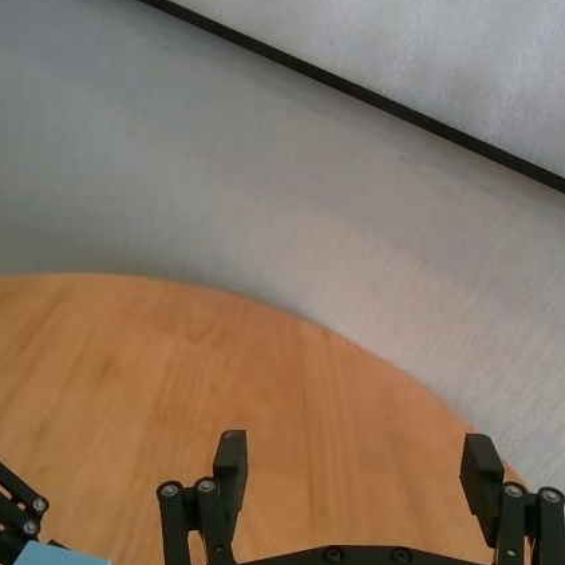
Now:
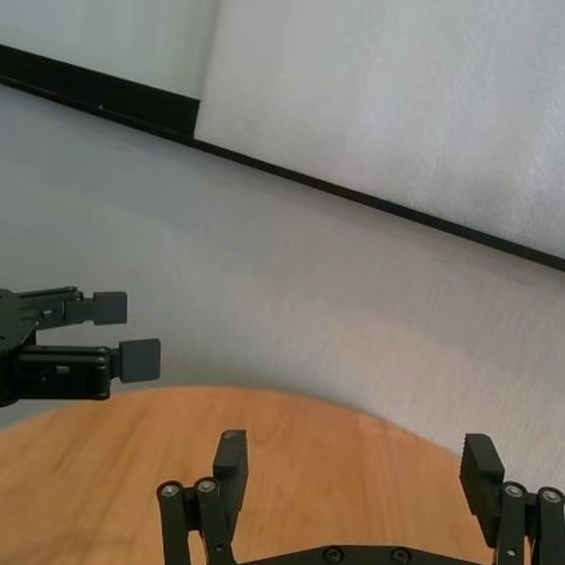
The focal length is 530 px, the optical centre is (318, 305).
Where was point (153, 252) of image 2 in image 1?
[81, 125]
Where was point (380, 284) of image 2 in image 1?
[338, 181]
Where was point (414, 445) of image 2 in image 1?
[356, 355]
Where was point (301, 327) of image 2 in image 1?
[246, 223]
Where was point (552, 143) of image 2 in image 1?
[545, 35]
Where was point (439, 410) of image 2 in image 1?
[386, 321]
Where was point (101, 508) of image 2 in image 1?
[6, 392]
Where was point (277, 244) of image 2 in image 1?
[227, 127]
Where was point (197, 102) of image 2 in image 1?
out of view
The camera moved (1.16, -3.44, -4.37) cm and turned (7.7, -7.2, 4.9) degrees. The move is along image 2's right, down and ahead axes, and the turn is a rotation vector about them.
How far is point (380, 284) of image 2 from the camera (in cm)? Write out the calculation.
Same point in image 1: (338, 181)
Lens distortion: small
With the camera's turn undone = (338, 181) rotated by (-7.7, 7.2, -4.9) degrees = (397, 249)
Shift in y = 249 - 284 = -35 px
Pixels from centre = 249 - 305 = -56 px
Depth = (focal length × move down - pixels from centre × move ahead) / shift = (530 × (-3.44) - (-56) × (-4.37)) / (-35) = (-1823.2 - 244.72) / (-35) = -2067.92 / (-35) = 59.1 cm
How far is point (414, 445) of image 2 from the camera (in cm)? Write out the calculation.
Same point in image 1: (356, 355)
Lens distortion: small
With the camera's turn undone = (356, 355) rotated by (-7.7, 7.2, -4.9) degrees = (433, 423)
Shift in y = 423 - 445 = -22 px
Pixels from centre = 423 - 305 = 118 px
Depth = (focal length × move down - pixels from centre × move ahead) / shift = (530 × (-3.44) - 118 × (-4.37)) / (-22) = (-1823.2 - (-515.66)) / (-22) = -1307.54 / (-22) = 59.4 cm
